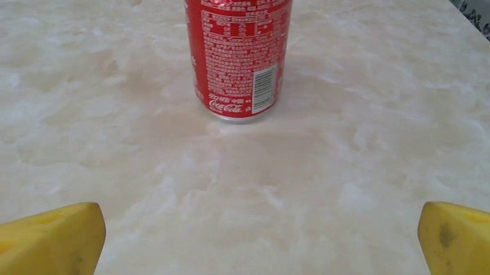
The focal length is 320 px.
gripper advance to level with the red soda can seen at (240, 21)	10.4cm
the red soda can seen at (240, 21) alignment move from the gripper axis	left 1.1cm; up 3.4cm
